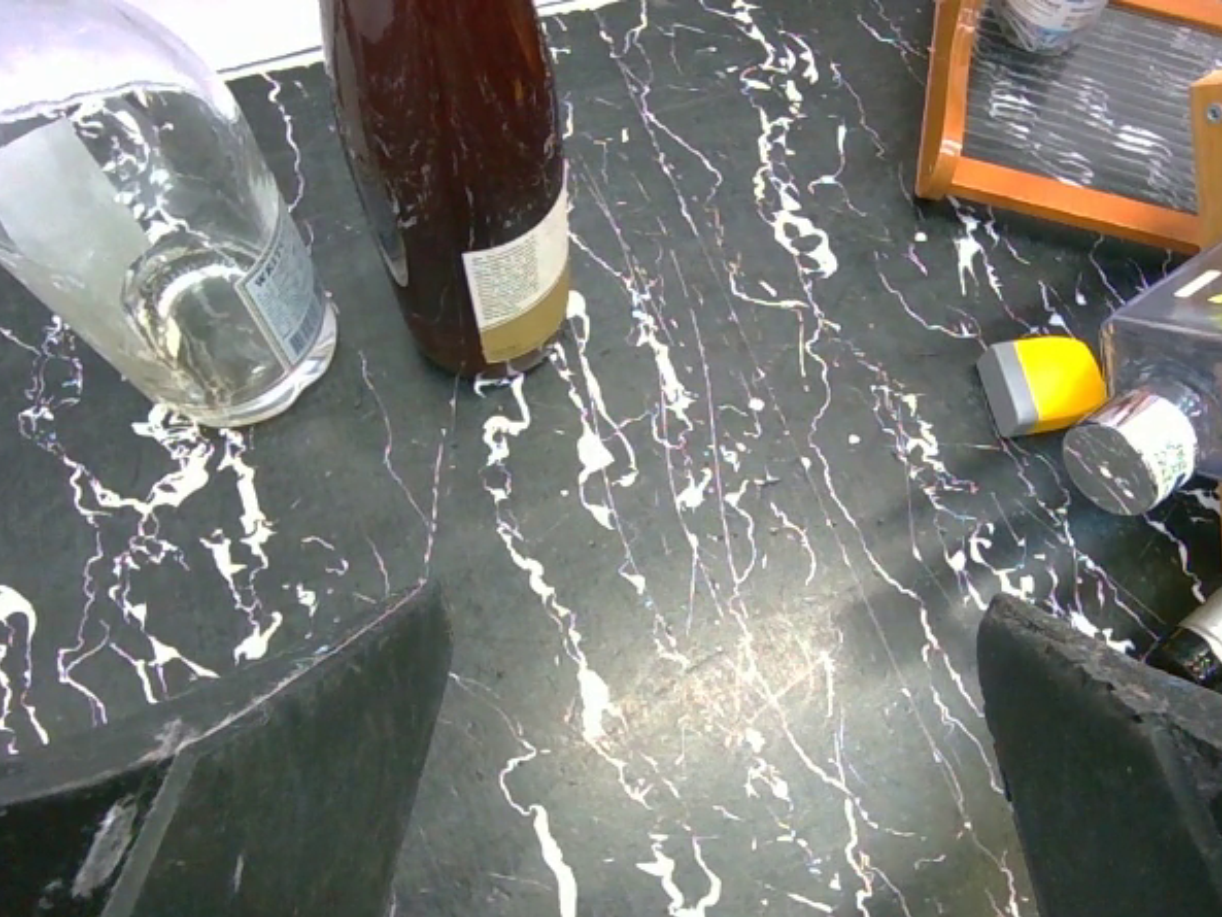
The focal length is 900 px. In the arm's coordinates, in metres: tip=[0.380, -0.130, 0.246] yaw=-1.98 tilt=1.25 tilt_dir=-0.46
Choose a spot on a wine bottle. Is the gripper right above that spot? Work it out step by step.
Wine bottle: at (437, 66)
Where the gripper would land: (631, 751)
Error right in the image ≈ -0.071 m
Error up in the image ≈ 0.168 m
Image right, in the arm's axes = (cos(yaw), sin(yaw)) = (cos(-1.98), sin(-1.98)) = (-0.398, -0.917)
Image up, in the arm's axes = (-sin(yaw), cos(yaw)) = (0.917, -0.398)
Move = error right · image right + error up · image up = -0.071 · (-0.398, -0.917) + 0.168 · (0.917, -0.398) = (0.182, -0.002) m
Target = tip + move = (0.380, -0.130) + (0.182, -0.002) = (0.562, -0.132) m
Length of the move = √(0.182² + (-0.002)²) = 0.182 m
Lined up (within 0.02 m)? 0.182 ≥ 0.02, so no
